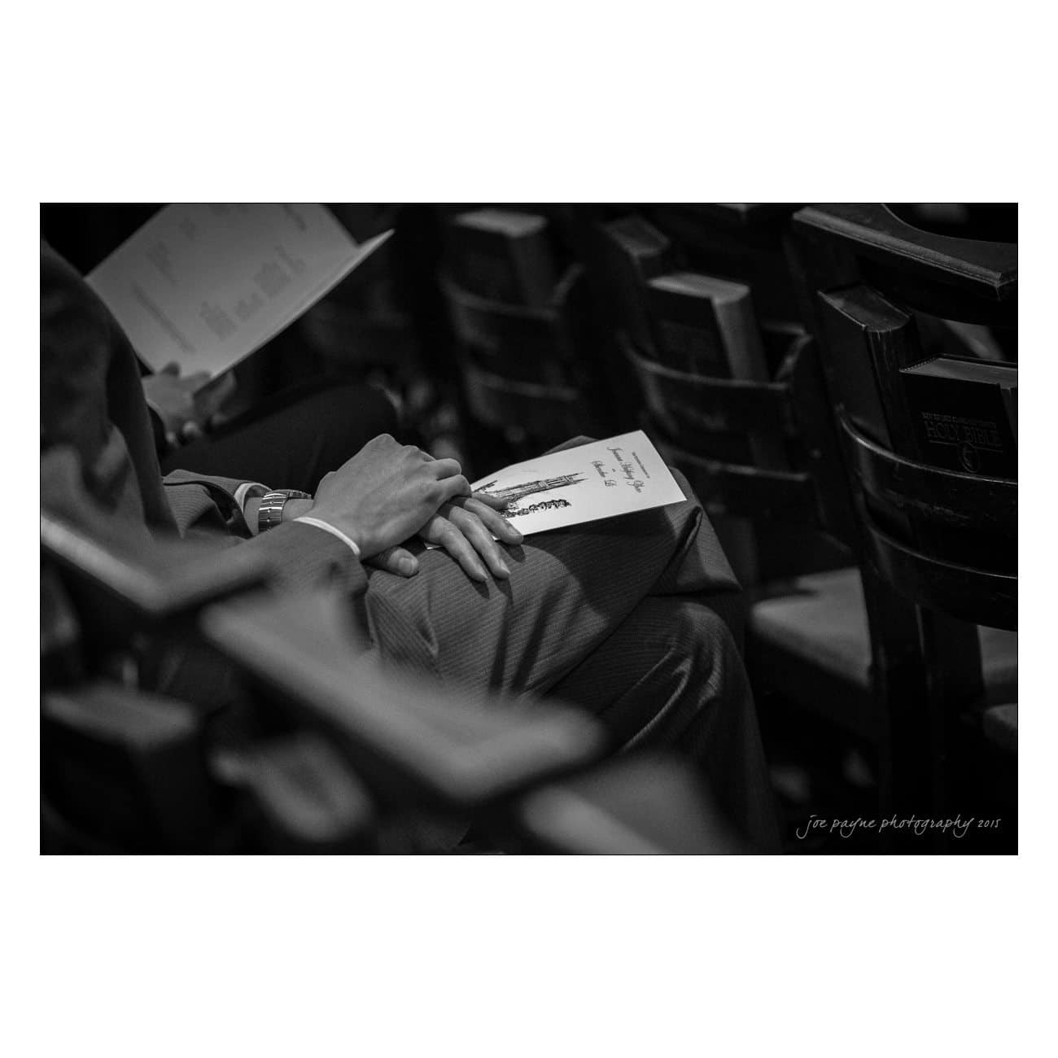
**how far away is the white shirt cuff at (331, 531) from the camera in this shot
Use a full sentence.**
The depth of the white shirt cuff at (331, 531) is 2.38 m.

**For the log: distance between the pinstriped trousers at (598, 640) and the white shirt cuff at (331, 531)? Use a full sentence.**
The straight-line distance between the pinstriped trousers at (598, 640) and the white shirt cuff at (331, 531) is 0.30 m.

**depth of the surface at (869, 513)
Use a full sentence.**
The surface at (869, 513) lies at roughly 2.66 m from the camera.

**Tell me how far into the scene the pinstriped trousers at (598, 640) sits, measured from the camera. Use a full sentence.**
From the viewpoint of this photo, the pinstriped trousers at (598, 640) are 2.42 m away.

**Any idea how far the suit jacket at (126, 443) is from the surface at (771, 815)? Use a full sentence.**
The straight-line distance between the suit jacket at (126, 443) and the surface at (771, 815) is 0.81 m.

